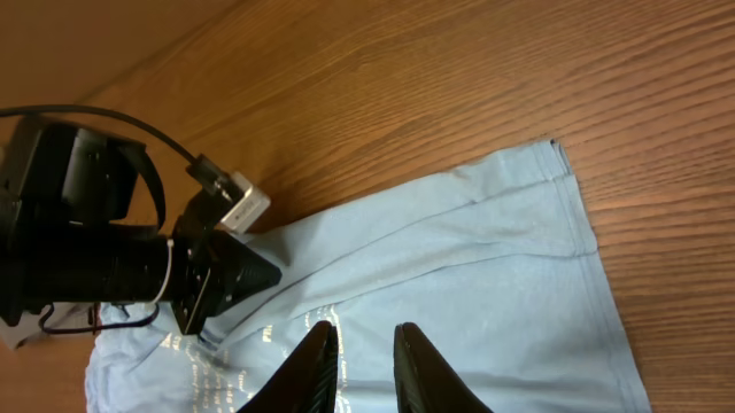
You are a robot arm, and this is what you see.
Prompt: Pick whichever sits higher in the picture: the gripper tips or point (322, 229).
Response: point (322, 229)

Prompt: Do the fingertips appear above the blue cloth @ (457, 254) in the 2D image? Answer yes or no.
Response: no

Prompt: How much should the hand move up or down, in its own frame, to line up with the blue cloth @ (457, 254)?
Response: down by 4.3 in

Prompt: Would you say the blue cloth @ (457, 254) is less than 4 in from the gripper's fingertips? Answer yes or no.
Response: no

